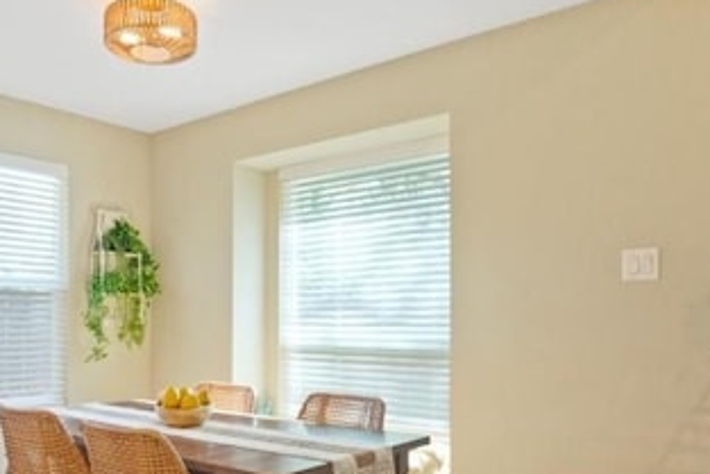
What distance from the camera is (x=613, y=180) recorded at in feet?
9.47

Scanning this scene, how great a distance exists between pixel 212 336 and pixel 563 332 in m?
2.15

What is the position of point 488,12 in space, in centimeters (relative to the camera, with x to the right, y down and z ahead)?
(54, -92, 309)

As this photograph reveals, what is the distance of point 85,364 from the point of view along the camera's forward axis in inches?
160

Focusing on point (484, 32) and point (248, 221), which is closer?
point (484, 32)

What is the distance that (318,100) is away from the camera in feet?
12.6

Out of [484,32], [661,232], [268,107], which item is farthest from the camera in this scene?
[268,107]

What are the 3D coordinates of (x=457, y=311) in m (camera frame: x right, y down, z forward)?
(0.46, 0.36, 3.25)

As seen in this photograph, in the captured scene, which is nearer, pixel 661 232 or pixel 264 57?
pixel 661 232

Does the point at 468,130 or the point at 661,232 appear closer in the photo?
the point at 661,232

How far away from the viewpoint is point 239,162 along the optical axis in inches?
165

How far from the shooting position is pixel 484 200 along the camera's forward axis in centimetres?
323

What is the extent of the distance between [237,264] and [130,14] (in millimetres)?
1907

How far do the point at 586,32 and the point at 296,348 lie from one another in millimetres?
2288

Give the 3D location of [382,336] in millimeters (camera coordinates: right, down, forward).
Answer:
(139, 566, 3799)

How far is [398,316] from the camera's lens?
375cm

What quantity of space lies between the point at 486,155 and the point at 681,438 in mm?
1416

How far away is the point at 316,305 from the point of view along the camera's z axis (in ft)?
13.5

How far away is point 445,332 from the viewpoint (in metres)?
3.57

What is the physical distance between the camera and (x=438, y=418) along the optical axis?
355 cm

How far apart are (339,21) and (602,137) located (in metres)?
1.19

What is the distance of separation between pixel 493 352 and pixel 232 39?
1.86 metres

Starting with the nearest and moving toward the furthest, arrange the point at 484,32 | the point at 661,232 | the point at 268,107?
the point at 661,232, the point at 484,32, the point at 268,107
